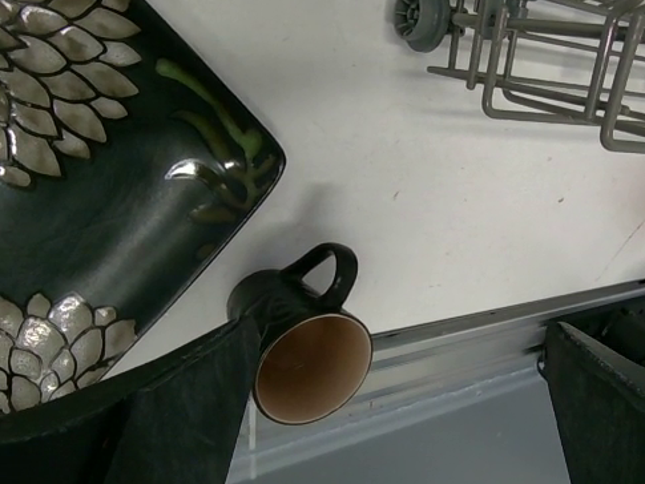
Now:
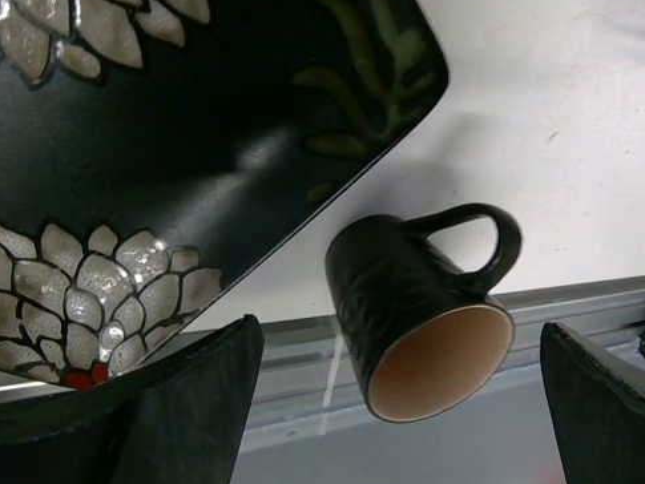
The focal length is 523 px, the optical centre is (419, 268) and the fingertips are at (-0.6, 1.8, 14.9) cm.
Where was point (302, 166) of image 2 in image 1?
[189, 234]
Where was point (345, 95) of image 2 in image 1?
[212, 179]
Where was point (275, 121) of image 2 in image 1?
[164, 204]
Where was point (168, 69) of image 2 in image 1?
[79, 174]
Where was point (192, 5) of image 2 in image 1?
[93, 132]
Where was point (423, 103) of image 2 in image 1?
[270, 178]
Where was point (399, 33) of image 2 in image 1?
[243, 133]
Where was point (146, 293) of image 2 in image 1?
[76, 345]
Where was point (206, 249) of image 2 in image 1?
[122, 305]
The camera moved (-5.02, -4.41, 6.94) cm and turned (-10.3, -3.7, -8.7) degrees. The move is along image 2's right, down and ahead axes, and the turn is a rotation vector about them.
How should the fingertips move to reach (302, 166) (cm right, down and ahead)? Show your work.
Match in image 1: (189, 234)
Lens distortion: small
Without the rotation = (189, 234) rotated by (10.3, 3.7, 8.7) degrees = (236, 107)
Parallax in x = 236 - 302 = -66 px
Pixels from centre = 236 - 419 = -183 px
Depth = (focal length × move right - pixels from centre × move ahead) / parallax = (523 × (-5.02) - (-183) × 6.94) / (-66) = (-2625.46 - (-1270.02)) / (-66) = -1355.44 / (-66) = 20.5 cm
Right of the camera = (x - centre x) × depth / focal length = (302 - 419) × 20.5 / 523 = -4.6 cm
Down from the camera = (y - centre y) × depth / focal length = (166 - 268) × 20.5 / 523 = -4.0 cm
Offset = (right, down, depth) - fingertips = (-4.6, -4.0, 20.5) - (-0.6, 1.8, 14.9) = (-4.0, -5.8, 5.6) cm
Between the fingers? no
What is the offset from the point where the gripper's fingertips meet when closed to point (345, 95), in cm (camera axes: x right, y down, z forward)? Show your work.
Match in image 1: (212, 179)
Lens distortion: small
Without the rotation = (212, 179) rotated by (10.3, 3.7, 8.7) degrees = (264, 52)
Parallax in x = 264 - 345 = -81 px
Pixels from centre = 264 - 419 = -155 px
Depth = (focal length × move right - pixels from centre × move ahead) / parallax = (523 × (-5.02) - (-155) × 6.94) / (-81) = (-2625.46 - (-1075.7)) / (-81) = -1549.76 / (-81) = 19.1 cm
Right of the camera = (x - centre x) × depth / focal length = (345 - 419) × 19.1 / 523 = -2.7 cm
Down from the camera = (y - centre y) × depth / focal length = (95 - 268) × 19.1 / 523 = -6.3 cm
Offset = (right, down, depth) - fingertips = (-2.7, -6.3, 19.1) - (-0.6, 1.8, 14.9) = (-2.1, -8.1, 4.2) cm
Between the fingers? no
